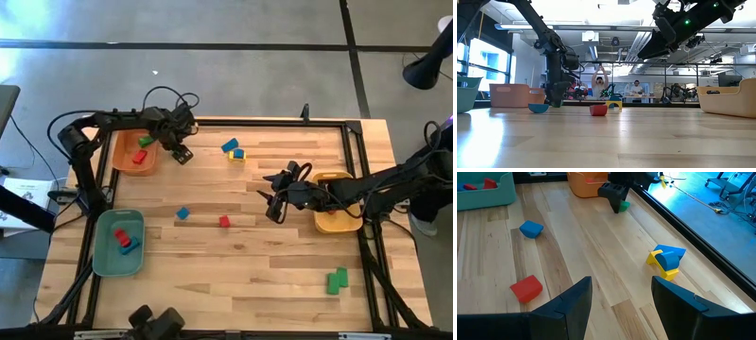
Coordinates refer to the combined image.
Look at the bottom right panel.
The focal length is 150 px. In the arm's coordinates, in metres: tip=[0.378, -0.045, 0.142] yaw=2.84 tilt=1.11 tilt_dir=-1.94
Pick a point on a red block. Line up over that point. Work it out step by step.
Red block: at (526, 287)
Where the gripper would land: (604, 339)
Offset right in the picture ≈ -0.124 m
Offset up in the picture ≈ 0.062 m
Picture right, in the arm's axes = (cos(yaw), sin(yaw)) = (cos(2.84), sin(2.84)) = (-0.955, 0.297)
Picture up, in the arm's axes = (-sin(yaw), cos(yaw)) = (-0.297, -0.955)
Move = offset right * picture right + offset up * picture up = -0.124 * (-0.955, 0.297) + 0.062 * (-0.297, -0.955) = (0.100, -0.096) m
New position = tip + move = (0.378, -0.045) + (0.100, -0.096) = (0.478, -0.141) m
Length of the move = sqrt(0.100^2 + (-0.096)^2) = 0.139 m
Lined up before moving (within 0.02 m)? 0.139 >= 0.02, so no
